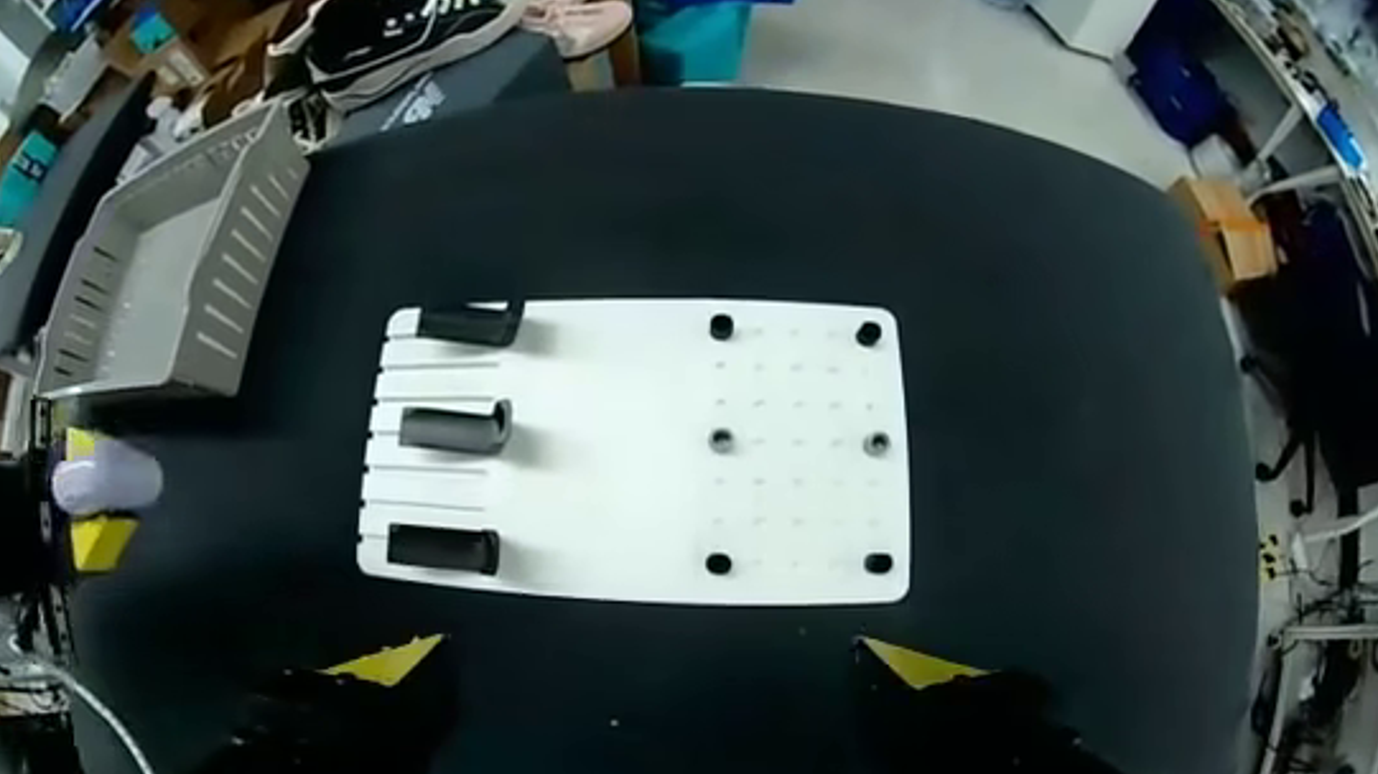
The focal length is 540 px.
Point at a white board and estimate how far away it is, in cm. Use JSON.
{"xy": [607, 497], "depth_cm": 26.6}
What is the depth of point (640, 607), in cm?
26.1
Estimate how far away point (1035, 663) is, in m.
0.235
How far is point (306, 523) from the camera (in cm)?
28.3
